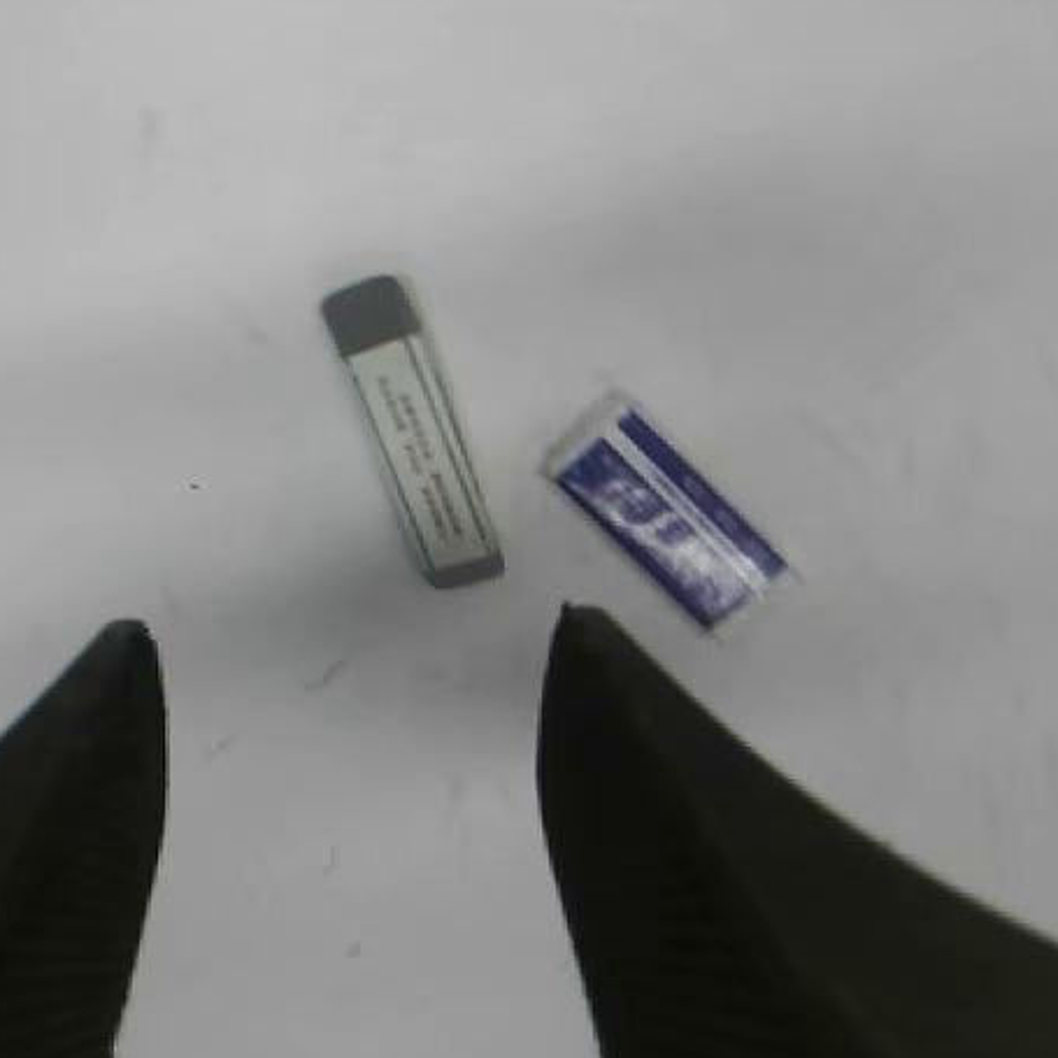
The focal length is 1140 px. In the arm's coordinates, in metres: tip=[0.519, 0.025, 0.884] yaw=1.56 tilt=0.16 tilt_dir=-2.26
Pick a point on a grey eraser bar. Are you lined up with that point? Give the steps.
Grey eraser bar: pixel (412, 431)
Where the gripper would land: (411, 437)
Error right in the image ≈ 0.000 m
Error up in the image ≈ 0.002 m
Image right, in the arm's axes = (cos(yaw), sin(yaw)) = (cos(1.56), sin(1.56)) = (0.011, 1.000)
Image up, in the arm's axes = (-sin(yaw), cos(yaw)) = (-1.000, 0.011)
Move = error right × image right + error up × image up = 0.000 × (0.011, 1.000) + 0.002 × (-1.000, 0.011) = (-0.002, 0.000) m
Target = tip + move = (0.519, 0.025) + (-0.002, 0.000) = (0.517, 0.025) m
Length of the move = √((-0.002)² + 0.000²) = 0.002 m
Lined up (within 0.02 m)? 0.002 < 0.02, so yes
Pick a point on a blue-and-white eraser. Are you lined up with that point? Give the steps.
Blue-and-white eraser: pixel (668, 515)
Where the gripper would land: (411, 437)
Error right in the image ≈ 0.048 m
Error up in the image ≈ -0.012 m
Image right, in the arm's axes = (cos(yaw), sin(yaw)) = (cos(1.56), sin(1.56)) = (0.011, 1.000)
Image up, in the arm's axes = (-sin(yaw), cos(yaw)) = (-1.000, 0.011)
Move = error right × image right + error up × image up = 0.048 × (0.011, 1.000) + (-0.012) × (-1.000, 0.011) = (0.013, 0.048) m
Target = tip + move = (0.519, 0.025) + (0.013, 0.048) = (0.532, 0.073) m
Length of the move = √(0.013² + 0.048²) = 0.050 m
Lined up (within 0.02 m)? 0.050 ≥ 0.02, so no
